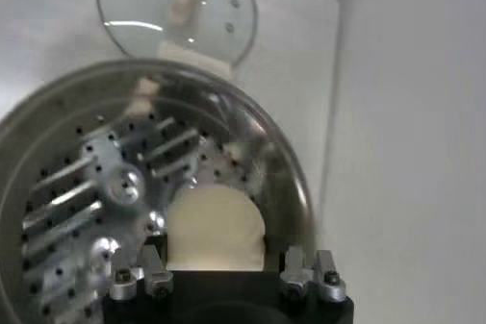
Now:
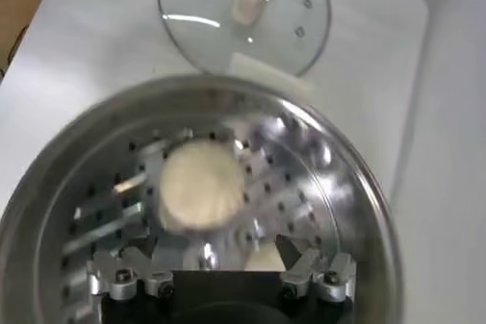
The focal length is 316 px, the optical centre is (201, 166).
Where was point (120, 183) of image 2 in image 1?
[70, 163]
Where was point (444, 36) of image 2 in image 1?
[353, 26]
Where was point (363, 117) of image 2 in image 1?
[293, 100]
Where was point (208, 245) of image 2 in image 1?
[155, 211]
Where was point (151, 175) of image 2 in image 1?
[99, 154]
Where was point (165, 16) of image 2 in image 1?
[106, 23]
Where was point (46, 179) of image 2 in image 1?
[0, 158]
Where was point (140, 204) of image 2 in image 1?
[90, 181]
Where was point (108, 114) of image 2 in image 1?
[51, 97]
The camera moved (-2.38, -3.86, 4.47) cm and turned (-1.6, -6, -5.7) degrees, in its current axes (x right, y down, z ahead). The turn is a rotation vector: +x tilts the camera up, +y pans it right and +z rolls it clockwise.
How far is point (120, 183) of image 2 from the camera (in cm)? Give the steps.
Same point in image 1: (70, 163)
Lens distortion: small
With the camera's turn undone = (70, 163) rotated by (1.6, 6, 5.7) degrees = (108, 144)
Parallax in y = 144 - 183 = -39 px
Pixels from centre = 144 - 166 = -22 px
Depth = (focal length * move down - pixels from centre * move ahead) / parallax = (316 * (-3.86) - (-22) * 4.47) / (-39) = (-1219.76 - (-98.34)) / (-39) = -1121.42 / (-39) = 28.8 cm
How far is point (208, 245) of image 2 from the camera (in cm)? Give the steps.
Same point in image 1: (155, 211)
Lens distortion: small
With the camera's turn undone = (155, 211) rotated by (1.6, 6, 5.7) degrees = (185, 199)
Parallax in y = 199 - 245 = -46 px
Pixels from centre = 199 - 166 = 33 px
Depth = (focal length * move down - pixels from centre * move ahead) / parallax = (316 * (-3.86) - 33 * 4.47) / (-46) = (-1219.76 - 147.51) / (-46) = -1367.27 / (-46) = 29.7 cm
